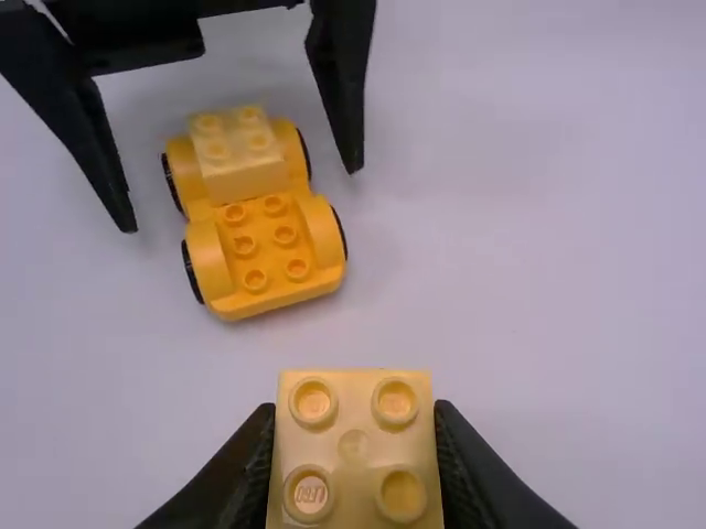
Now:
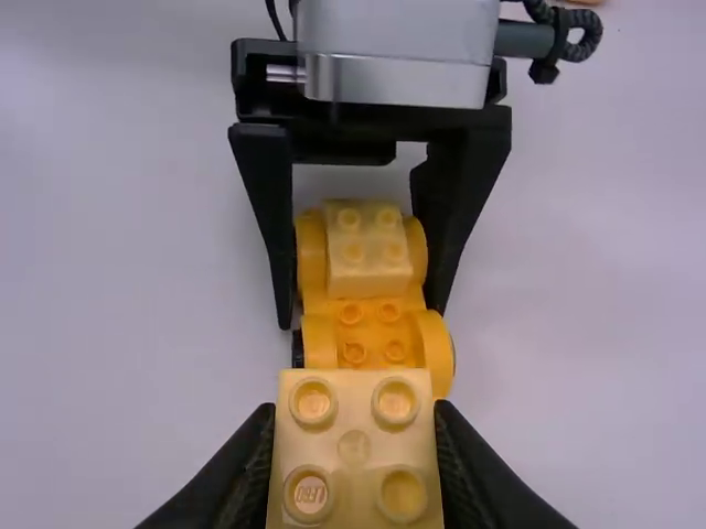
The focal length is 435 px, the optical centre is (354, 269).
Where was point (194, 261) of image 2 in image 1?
[72, 220]
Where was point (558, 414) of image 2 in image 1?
[454, 272]
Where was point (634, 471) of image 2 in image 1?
[531, 302]
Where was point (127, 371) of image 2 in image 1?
[20, 333]
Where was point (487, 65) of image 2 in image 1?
moved
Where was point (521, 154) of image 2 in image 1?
[388, 54]
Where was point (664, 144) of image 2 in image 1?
[527, 17]
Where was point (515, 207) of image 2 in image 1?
[389, 102]
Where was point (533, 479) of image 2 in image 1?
[437, 332]
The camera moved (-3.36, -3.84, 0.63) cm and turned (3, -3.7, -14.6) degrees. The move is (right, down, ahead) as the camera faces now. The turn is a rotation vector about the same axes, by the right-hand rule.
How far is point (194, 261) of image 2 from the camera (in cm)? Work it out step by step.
Same point in image 1: (72, 220)
Lens distortion: small
Without the rotation = (72, 220) rotated by (-3, 3.7, 14.6) degrees = (130, 181)
Disparity in y = 181 - 261 = -80 px
Pixels from centre = 181 - 269 = -88 px
Depth = (focal length × move down - pixels from centre × move ahead) / disparity = (435 × (-3.84) - (-88) × 0.63) / (-80) = (-1670.4 - (-55.44)) / (-80) = -1614.96 / (-80) = 20.2 cm
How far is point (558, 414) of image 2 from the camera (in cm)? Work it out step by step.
Same point in image 1: (454, 272)
Lens distortion: small
Without the rotation = (454, 272) rotated by (-3, 3.7, 14.6) degrees = (477, 324)
Disparity in y = 324 - 414 = -90 px
Pixels from centre = 324 - 269 = 55 px
Depth = (focal length × move down - pixels from centre × move ahead) / disparity = (435 × (-3.84) - 55 × 0.63) / (-90) = (-1670.4 - 34.65) / (-90) = -1705.05 / (-90) = 18.9 cm
